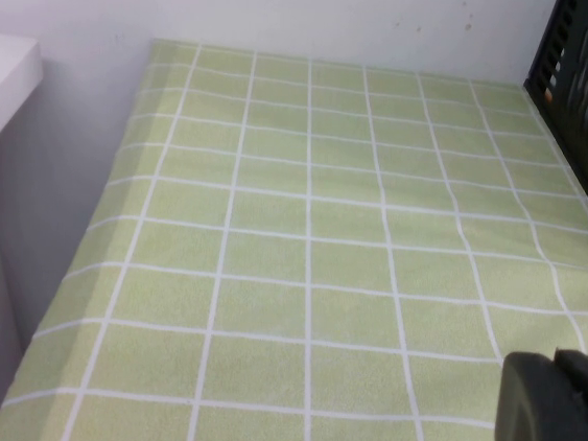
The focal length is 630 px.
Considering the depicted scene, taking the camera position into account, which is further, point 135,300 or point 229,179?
point 229,179

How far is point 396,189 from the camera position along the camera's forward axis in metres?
0.43

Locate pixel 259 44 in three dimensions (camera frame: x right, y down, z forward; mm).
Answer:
(-31, -157, 574)

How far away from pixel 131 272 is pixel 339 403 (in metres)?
0.13

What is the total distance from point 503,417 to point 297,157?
344mm

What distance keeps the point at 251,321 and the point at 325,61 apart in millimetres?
333

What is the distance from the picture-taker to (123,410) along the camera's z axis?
26.7 cm

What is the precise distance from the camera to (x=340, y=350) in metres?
0.31

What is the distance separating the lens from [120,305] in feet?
1.03

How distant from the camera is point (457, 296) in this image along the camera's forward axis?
350 mm

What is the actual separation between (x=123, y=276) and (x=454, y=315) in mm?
175

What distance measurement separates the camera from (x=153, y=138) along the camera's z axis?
439 mm

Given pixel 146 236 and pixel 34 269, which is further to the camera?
pixel 34 269

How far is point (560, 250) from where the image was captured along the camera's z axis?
398 mm

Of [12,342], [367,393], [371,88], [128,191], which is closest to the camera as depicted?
[367,393]

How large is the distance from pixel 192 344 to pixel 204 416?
0.04 meters

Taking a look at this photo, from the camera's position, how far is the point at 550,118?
537mm

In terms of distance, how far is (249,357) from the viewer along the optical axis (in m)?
0.30

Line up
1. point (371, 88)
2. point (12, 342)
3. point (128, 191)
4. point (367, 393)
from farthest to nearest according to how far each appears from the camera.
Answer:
1. point (12, 342)
2. point (371, 88)
3. point (128, 191)
4. point (367, 393)

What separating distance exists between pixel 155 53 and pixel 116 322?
0.31 meters

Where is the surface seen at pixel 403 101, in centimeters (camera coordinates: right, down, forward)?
(9.2, -10.0, 53.7)

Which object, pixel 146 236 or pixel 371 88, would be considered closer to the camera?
pixel 146 236

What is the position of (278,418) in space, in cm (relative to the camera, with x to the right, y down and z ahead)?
(-0.7, 8.5, 27.3)
